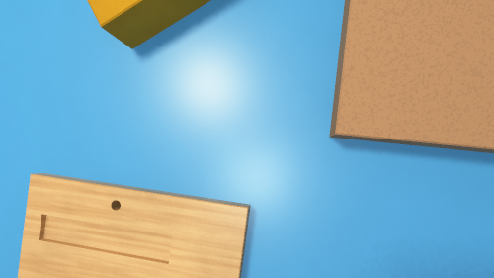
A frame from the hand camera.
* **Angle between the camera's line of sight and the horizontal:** 82°
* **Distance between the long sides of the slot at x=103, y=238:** 0.017 m
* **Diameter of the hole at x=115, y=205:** 0.006 m
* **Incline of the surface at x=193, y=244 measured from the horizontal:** 0°
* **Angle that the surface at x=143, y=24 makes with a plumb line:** 0°
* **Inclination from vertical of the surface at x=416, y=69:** 90°
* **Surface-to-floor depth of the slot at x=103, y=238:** 0.004 m
